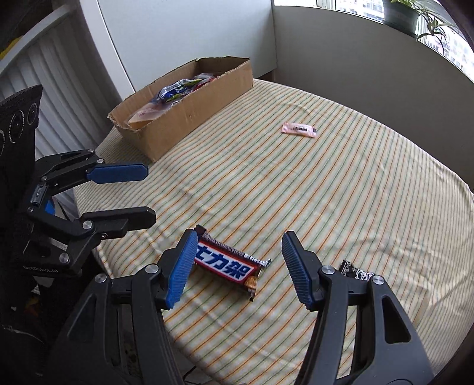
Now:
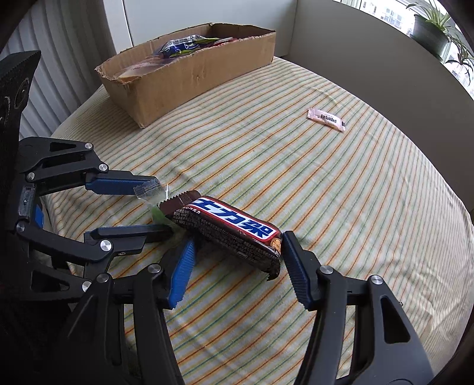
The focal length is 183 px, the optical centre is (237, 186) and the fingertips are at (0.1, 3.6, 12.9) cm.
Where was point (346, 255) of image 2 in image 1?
[315, 237]
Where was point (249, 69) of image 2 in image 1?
[233, 98]
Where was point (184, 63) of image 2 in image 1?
[177, 108]
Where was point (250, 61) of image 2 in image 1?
[232, 91]
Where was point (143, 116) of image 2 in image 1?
[153, 153]
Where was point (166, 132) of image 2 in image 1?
[172, 163]
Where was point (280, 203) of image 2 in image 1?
[258, 203]
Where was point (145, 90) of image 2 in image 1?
[152, 134]
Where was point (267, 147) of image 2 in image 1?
[248, 164]
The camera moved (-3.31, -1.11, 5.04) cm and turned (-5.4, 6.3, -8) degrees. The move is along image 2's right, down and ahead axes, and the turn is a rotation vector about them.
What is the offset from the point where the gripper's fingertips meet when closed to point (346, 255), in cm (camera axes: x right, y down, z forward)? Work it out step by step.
In image 1: (315, 237)
Lens distortion: too large to triangulate
Depth by eye ~ 11.2 cm
Right of the camera ~ 8.2 cm
Down from the camera ~ 5.2 cm
From the fingertips = (right, down, depth) - fingertips = (8.2, 5.2, 11.2) - (0.1, 3.6, 12.9) = (8.1, 1.6, -1.7) cm
Between the fingers? no
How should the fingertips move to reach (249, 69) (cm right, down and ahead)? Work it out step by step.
In image 1: (233, 98)
Lens distortion: noticeable, but triangulation still works here
Corrected for the turn = (233, 98) rotated by (5.4, -6.3, 8) degrees = (226, 74)
Shift in x = 226 - 249 = -23 px
Pixels from centre = 226 - 237 = -11 px
Depth = (focal length * move right - pixels from centre * move ahead) / shift = (183 * (-3.31) - (-11) * 5.04) / (-23) = (-605.73 - (-55.44)) / (-23) = -550.29 / (-23) = 23.9 cm
Right of the camera ~ 1.9 cm
Down from the camera ~ -18.0 cm
From the fingertips = (right, down, depth) - fingertips = (1.9, -18.0, 23.9) - (0.1, 3.6, 12.9) = (1.8, -21.6, 11.0) cm
Between the fingers? no
